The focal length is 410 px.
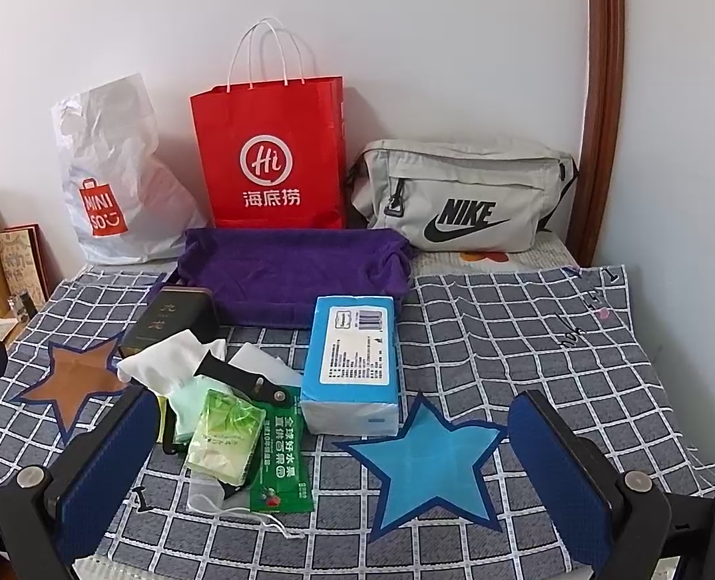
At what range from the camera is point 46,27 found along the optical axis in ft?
1.77

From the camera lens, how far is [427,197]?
631 millimetres

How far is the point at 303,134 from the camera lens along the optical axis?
592 millimetres

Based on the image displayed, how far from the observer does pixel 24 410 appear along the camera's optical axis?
374 mm

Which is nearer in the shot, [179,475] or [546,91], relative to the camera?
[179,475]

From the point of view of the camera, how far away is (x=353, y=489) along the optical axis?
33.8 centimetres

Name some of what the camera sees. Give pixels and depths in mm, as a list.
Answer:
- checked cloth (513, 346): 479 mm

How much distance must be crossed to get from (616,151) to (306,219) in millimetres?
604

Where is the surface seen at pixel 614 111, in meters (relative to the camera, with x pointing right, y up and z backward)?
(0.487, 0.326, -0.608)

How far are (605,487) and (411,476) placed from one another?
0.31 metres

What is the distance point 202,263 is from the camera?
639 millimetres

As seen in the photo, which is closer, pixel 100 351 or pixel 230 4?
pixel 100 351

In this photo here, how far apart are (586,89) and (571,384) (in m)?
0.58

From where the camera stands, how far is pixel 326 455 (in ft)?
1.19

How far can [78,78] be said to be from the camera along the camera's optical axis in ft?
2.02

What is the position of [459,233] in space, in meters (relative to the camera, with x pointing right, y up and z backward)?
(0.165, 0.091, -0.648)

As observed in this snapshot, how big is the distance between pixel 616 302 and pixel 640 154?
10.45 inches

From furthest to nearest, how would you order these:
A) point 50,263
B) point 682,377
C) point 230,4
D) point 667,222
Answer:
point 50,263 → point 230,4 → point 667,222 → point 682,377
